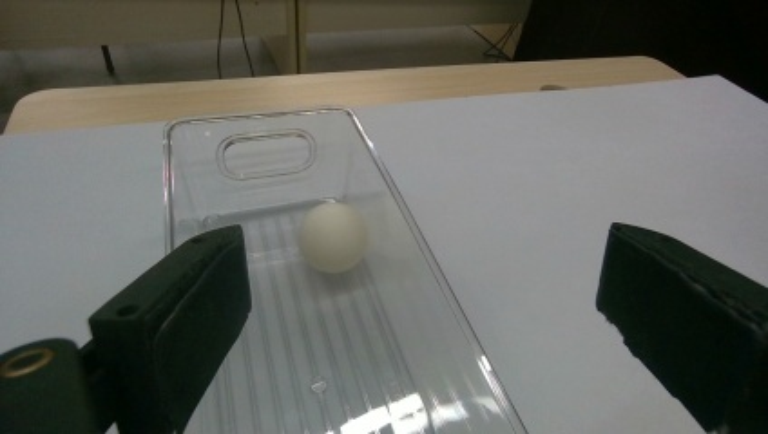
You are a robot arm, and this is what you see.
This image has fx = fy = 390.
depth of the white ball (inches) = 9
